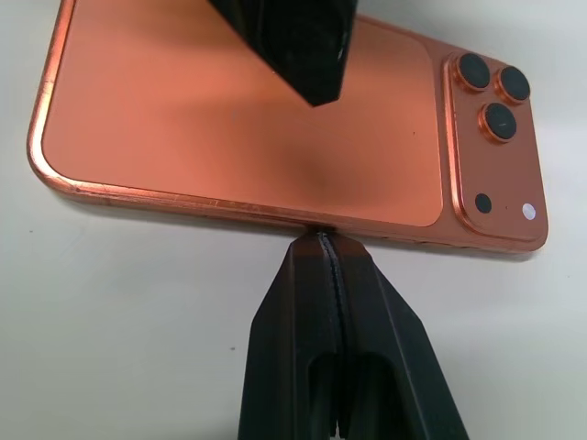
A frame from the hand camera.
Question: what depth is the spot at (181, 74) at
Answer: 9 centimetres.

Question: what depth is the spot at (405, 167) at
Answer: 10 centimetres.

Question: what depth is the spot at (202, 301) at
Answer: 9 centimetres.

